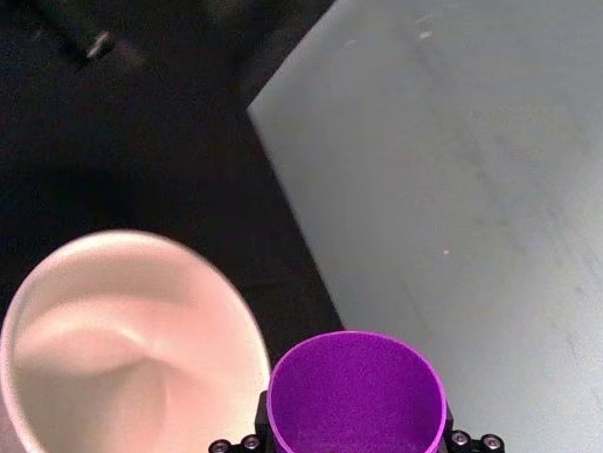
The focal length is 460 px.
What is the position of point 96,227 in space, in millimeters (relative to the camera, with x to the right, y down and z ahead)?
(-141, 1, 322)

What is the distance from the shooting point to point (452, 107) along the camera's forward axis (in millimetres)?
705

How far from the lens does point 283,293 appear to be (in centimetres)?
42.5

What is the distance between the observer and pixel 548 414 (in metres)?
0.612

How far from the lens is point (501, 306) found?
2.140ft

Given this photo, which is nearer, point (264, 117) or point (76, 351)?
point (76, 351)

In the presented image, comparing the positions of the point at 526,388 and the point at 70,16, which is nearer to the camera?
the point at 70,16

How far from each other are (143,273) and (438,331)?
1.837ft

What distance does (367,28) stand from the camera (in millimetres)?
799

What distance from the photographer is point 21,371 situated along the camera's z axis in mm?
224

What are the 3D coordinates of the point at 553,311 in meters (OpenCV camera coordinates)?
(0.346, 0.117, 0.613)

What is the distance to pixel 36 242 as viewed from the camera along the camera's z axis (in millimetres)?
285

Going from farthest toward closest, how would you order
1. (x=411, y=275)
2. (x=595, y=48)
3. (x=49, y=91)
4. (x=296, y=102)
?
(x=296, y=102) > (x=411, y=275) > (x=595, y=48) > (x=49, y=91)

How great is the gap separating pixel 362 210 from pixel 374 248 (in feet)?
0.230

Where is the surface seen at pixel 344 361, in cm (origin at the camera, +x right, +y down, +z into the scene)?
(1.5, 4.7, 15.9)

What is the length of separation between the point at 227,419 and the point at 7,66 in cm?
29.2

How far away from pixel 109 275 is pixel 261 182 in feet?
0.877

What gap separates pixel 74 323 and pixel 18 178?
0.364 ft

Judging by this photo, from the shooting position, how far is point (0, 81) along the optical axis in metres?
0.328

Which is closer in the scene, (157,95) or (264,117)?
(157,95)

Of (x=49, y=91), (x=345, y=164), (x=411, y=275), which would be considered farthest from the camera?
(x=345, y=164)

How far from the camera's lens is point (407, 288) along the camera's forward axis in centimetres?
74.1

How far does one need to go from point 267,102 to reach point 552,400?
71.5 centimetres
